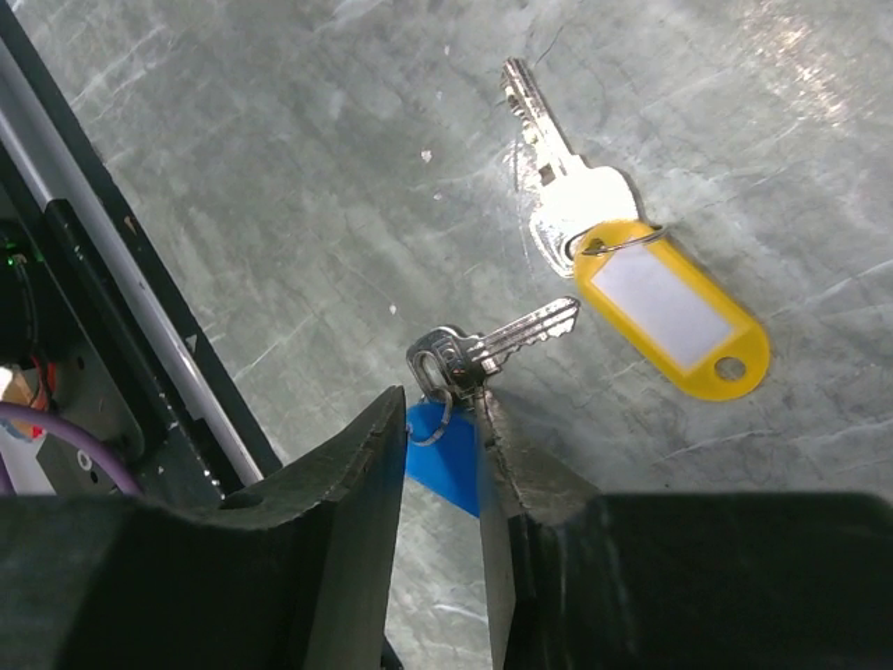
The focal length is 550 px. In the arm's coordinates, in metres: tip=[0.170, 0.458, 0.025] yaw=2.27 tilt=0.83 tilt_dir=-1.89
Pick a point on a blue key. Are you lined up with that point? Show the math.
Blue key: pixel (509, 337)
Spot straight below the gripper: (447, 395)
Offset right in the image ≈ 0.018 m
Offset up in the image ≈ 0.018 m
Image right, in the arm's axes = (cos(yaw), sin(yaw)) = (cos(2.27), sin(2.27)) = (-0.644, 0.765)
Image up, in the arm's axes = (-sin(yaw), cos(yaw)) = (-0.765, -0.644)
Move = offset right * image right + offset up * image up = 0.018 * (-0.644, 0.765) + 0.018 * (-0.765, -0.644) = (-0.025, 0.002) m
New position = tip + move = (0.170, 0.458) + (-0.025, 0.002) = (0.145, 0.460) m
Distance to move = sqrt((-0.025)^2 + 0.002^2) = 0.025 m
Lined up (within 0.02 m)? 0.025 >= 0.02, so no
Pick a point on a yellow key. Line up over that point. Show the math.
Yellow key: pixel (557, 173)
Spot straight below the gripper: (447, 395)
Offset right in the image ≈ 0.030 m
Offset up in the image ≈ 0.059 m
Image right, in the arm's axes = (cos(yaw), sin(yaw)) = (cos(2.27), sin(2.27)) = (-0.644, 0.765)
Image up, in the arm's axes = (-sin(yaw), cos(yaw)) = (-0.765, -0.644)
Move = offset right * image right + offset up * image up = 0.030 * (-0.644, 0.765) + 0.059 * (-0.765, -0.644) = (-0.064, -0.015) m
New position = tip + move = (0.170, 0.458) + (-0.064, -0.015) = (0.106, 0.443) m
Distance to move = sqrt((-0.064)^2 + (-0.015)^2) = 0.066 m
Lined up already (within 0.02 m)? 0.066 >= 0.02, so no
